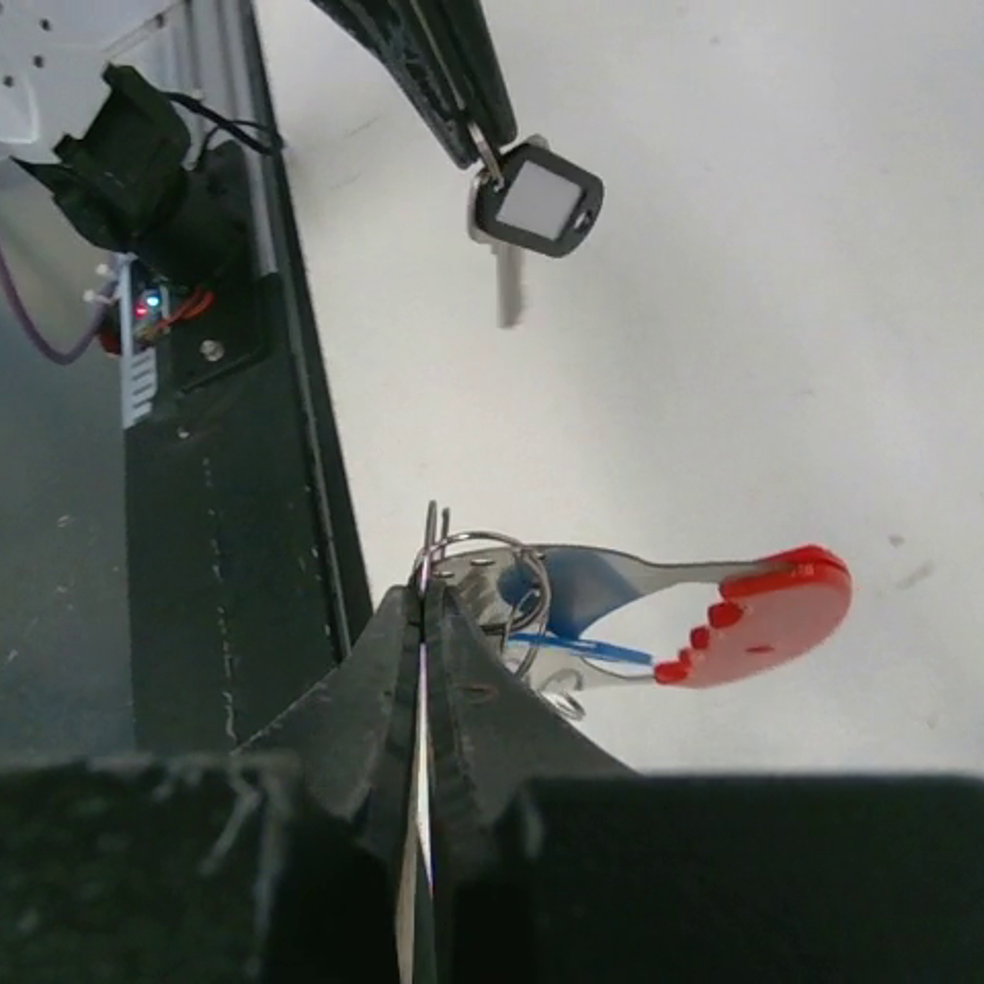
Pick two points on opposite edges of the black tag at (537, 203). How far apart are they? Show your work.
True span ≈ 1.9 cm
Opposite edges: (517, 244), (561, 158)
Apparent span = sqrt((561 - 517)^2 + (244 - 158)^2) = 97 px
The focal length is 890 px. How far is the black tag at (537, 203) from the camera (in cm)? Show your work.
Distance = focal length * true span / apparent span = 890 * 1.9 / 97 = 17.4 cm
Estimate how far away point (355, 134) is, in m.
0.59
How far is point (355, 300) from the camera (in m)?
0.54
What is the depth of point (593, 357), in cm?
45.1
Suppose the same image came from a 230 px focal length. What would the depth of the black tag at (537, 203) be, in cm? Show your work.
Distance = focal length * true span / apparent span = 230 * 1.9 / 97 = 4.5 cm
